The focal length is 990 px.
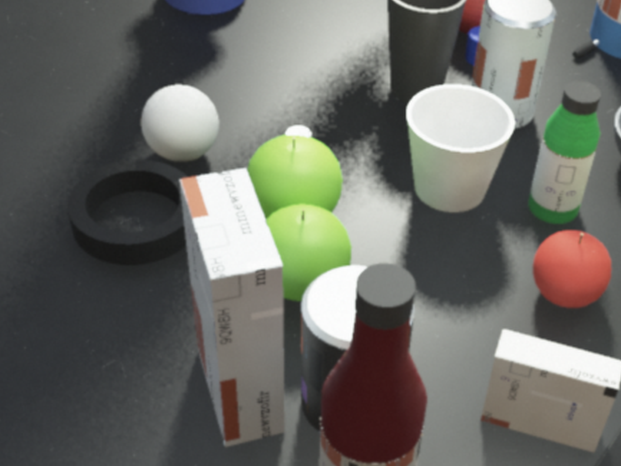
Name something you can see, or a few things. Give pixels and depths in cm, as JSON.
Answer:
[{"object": "box", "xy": [235, 303], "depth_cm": 59.7}, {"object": "ball", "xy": [179, 124], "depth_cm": 86.9}, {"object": "bottle", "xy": [567, 155], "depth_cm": 81.3}]

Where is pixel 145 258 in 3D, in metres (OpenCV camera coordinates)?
(-0.132, 0.021, 0.819)

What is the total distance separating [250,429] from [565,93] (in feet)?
1.202

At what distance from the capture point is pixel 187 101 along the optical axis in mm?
875

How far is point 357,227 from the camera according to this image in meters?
0.858

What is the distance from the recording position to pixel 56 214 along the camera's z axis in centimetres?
86.4

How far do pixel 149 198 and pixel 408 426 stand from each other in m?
0.414

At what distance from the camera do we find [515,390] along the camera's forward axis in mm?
676

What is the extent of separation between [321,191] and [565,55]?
1.301ft

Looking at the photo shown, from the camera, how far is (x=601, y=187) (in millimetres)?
903

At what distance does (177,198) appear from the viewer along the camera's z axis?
86.7 cm

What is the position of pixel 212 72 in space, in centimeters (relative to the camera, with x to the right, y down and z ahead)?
(-9.6, -16.0, 101.7)

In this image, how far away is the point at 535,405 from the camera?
679mm

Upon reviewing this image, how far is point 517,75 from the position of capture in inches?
35.87
